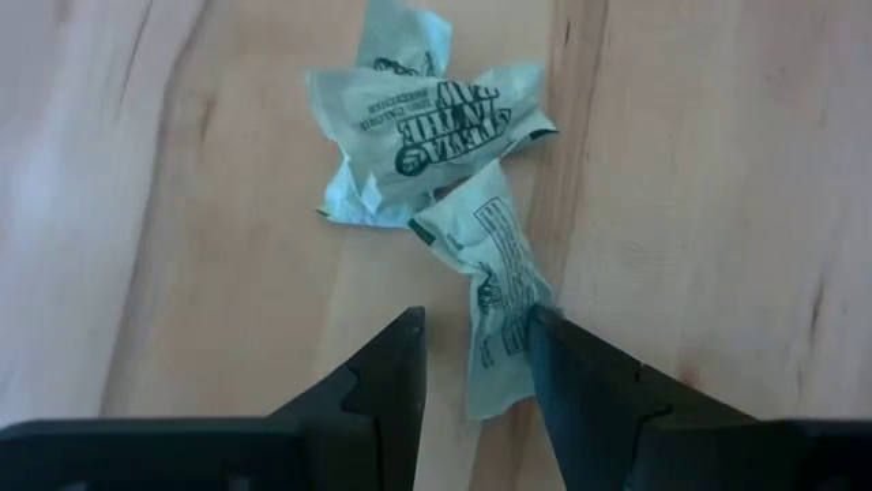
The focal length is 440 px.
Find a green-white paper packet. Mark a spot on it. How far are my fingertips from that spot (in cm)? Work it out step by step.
Where the fingertips would meet: at (481, 326), depth ≈ 11.0 cm
Green-white paper packet: at (468, 227), depth ≈ 9.7 cm
Forward = object depth - fingertip depth = 9.7 - 11.0 = -1.3 cm
Right of the fingertips ≈ -0.4 cm
Down from the fingertips ≈ -2.4 cm
Straight-line distance = √(forward² + right² + down²) = √((-1.3)² + (-0.4)² + (-2.4)²) = 2.8 cm
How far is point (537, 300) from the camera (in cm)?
10.6
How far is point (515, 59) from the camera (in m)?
0.114
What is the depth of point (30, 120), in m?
0.115
